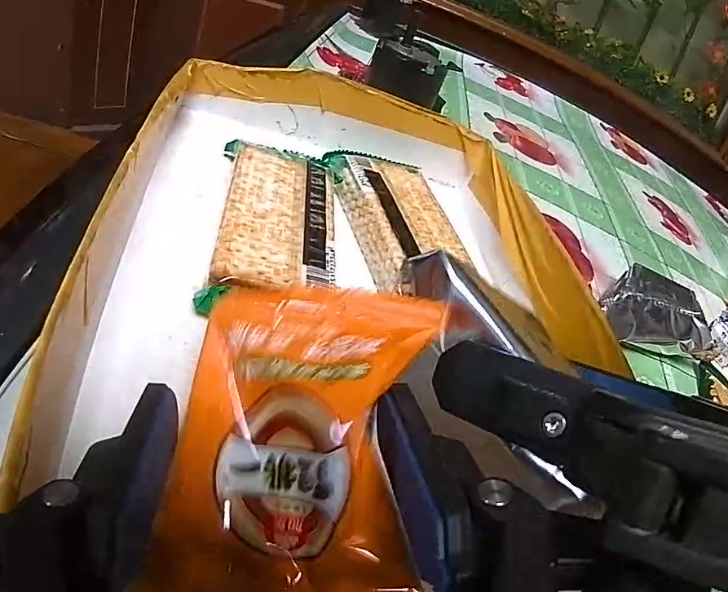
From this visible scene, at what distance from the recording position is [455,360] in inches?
4.74

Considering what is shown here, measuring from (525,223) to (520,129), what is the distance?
0.928 feet

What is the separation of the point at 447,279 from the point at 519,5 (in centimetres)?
136.7

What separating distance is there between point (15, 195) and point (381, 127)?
0.519m

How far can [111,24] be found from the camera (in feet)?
3.742

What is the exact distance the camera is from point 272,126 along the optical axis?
0.261m

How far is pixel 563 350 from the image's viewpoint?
20.9 centimetres

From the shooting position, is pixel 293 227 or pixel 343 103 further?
pixel 343 103

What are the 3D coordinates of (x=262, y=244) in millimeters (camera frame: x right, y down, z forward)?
(-38, -19, 182)

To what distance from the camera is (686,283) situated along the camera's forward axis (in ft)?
1.273

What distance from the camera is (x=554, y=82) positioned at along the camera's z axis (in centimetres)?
123.4

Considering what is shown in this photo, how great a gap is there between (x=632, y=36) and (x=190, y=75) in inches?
57.89

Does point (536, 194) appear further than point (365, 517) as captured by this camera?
Yes

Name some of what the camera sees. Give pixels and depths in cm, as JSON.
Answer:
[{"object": "yellow-rimmed tray", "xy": [86, 286], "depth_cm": 12.9}, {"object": "orange snack packet", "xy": [291, 449], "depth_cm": 10.6}]

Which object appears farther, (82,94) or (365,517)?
(82,94)

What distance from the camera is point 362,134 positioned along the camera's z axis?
27.6 centimetres

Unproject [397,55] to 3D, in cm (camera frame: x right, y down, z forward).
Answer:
(2.9, -17.4, 33.6)

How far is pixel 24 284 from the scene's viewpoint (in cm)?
15.1
